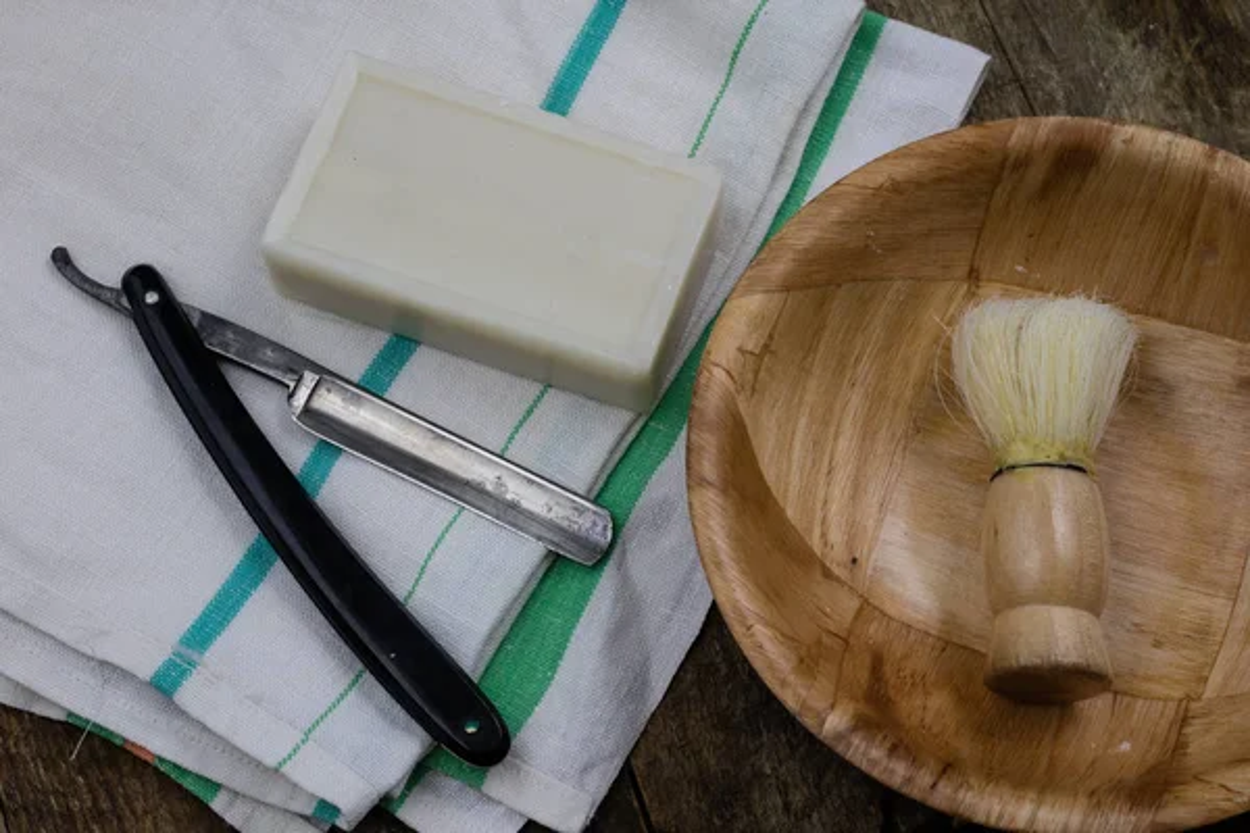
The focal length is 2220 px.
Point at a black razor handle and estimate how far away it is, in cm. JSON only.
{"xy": [313, 540], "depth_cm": 55.6}
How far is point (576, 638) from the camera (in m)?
0.57
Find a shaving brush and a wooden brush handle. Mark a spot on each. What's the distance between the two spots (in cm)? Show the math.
Shaving brush: pixel (1044, 486), depth ≈ 51.0 cm
Wooden brush handle: pixel (1046, 586), depth ≈ 49.9 cm
Difference in the image plane ≈ 2.2 cm
Depth difference = 51.0 - 49.9 = 1.1 cm
Straight-line distance = √(difference in the image plane² + depth difference²) = √(2.2² + 1.1²) = 2.5 cm
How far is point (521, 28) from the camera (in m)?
0.59
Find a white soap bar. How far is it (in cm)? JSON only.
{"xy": [492, 232], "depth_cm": 55.6}
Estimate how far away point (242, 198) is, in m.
0.59
